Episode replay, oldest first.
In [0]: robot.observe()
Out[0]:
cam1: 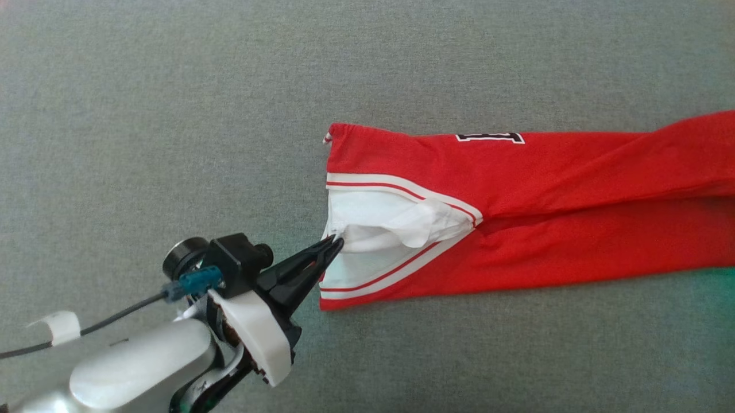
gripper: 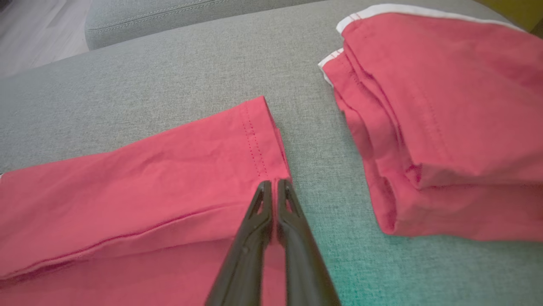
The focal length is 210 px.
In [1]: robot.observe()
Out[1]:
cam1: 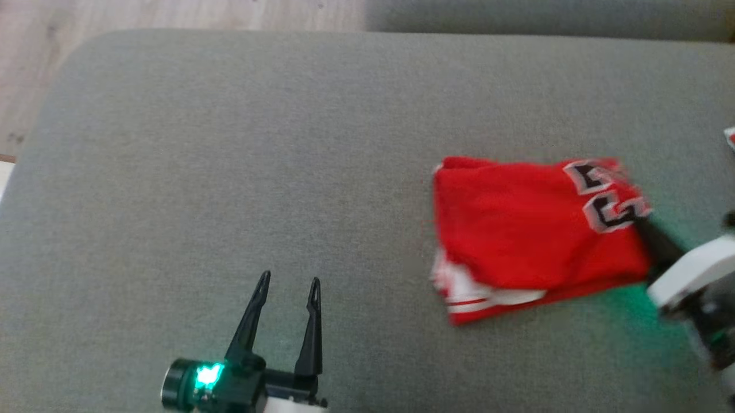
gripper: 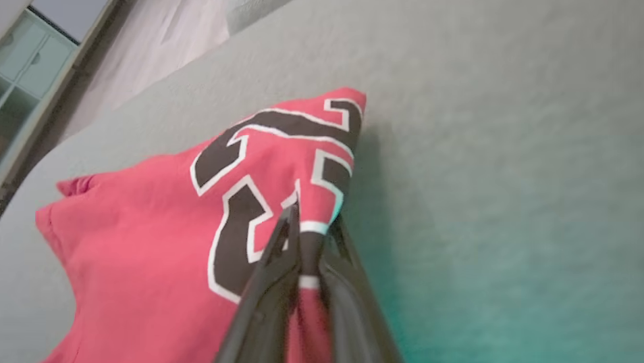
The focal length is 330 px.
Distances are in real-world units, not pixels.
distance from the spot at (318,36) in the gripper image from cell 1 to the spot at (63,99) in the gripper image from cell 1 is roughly 264 centimeters
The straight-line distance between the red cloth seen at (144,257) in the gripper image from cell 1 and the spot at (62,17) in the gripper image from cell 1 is 255 centimeters.
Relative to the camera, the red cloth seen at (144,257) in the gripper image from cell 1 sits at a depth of 16 centimeters.
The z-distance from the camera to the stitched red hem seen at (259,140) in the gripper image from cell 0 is 13 centimeters.
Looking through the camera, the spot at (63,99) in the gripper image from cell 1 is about 215 centimeters away.
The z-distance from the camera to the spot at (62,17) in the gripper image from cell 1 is 193 centimeters.
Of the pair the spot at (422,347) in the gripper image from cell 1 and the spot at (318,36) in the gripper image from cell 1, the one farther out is the spot at (318,36) in the gripper image from cell 1.
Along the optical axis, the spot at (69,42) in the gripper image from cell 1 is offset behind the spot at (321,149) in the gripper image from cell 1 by 184 centimeters.
